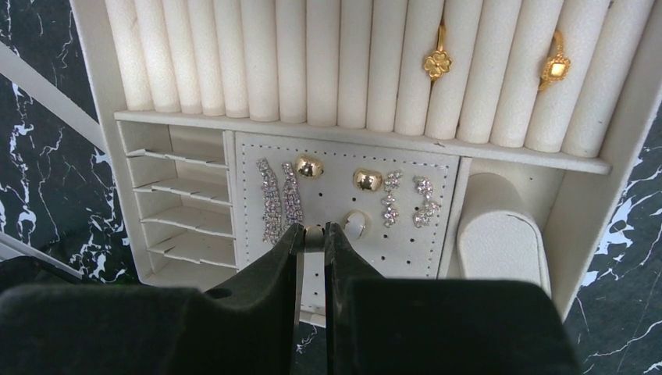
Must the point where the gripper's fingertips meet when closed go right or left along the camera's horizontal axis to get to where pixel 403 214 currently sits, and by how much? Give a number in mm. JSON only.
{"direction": "right", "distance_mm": 41}

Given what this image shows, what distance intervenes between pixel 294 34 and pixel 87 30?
9.4 centimetres

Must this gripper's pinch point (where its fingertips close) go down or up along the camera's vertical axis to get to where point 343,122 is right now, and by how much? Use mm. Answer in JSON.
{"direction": "up", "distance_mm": 48}

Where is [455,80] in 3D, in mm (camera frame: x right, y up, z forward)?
(49, 43, 133)

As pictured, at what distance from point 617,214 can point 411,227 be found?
0.14 metres

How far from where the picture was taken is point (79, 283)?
0.36m

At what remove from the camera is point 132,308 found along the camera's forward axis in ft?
0.10

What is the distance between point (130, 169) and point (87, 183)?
6.58 inches

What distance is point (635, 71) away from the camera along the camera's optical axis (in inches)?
4.55

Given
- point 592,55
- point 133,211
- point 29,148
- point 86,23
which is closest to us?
point 592,55

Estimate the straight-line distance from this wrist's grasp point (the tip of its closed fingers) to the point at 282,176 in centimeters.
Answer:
3.1

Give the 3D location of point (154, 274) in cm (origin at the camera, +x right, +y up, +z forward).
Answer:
(-10.9, -5.1, 20.7)

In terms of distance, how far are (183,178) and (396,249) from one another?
0.13 metres

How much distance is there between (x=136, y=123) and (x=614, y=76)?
212 mm

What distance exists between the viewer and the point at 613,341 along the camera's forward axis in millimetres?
236

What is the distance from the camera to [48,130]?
28.9 cm

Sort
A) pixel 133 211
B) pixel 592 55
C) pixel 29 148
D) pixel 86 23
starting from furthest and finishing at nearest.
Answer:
pixel 29 148
pixel 133 211
pixel 86 23
pixel 592 55

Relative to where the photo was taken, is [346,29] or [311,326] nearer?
[346,29]

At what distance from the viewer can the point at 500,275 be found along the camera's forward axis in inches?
5.63

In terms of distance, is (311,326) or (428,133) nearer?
(428,133)

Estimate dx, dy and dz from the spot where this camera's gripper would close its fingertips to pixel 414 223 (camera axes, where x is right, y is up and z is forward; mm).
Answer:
(45, 3, 3)

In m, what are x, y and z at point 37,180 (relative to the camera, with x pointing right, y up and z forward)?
(-0.280, 0.010, 0.319)

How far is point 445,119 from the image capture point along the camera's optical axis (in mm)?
139

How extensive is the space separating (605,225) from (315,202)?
11.5cm

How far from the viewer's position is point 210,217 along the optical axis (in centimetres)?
19.8

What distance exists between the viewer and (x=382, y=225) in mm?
158
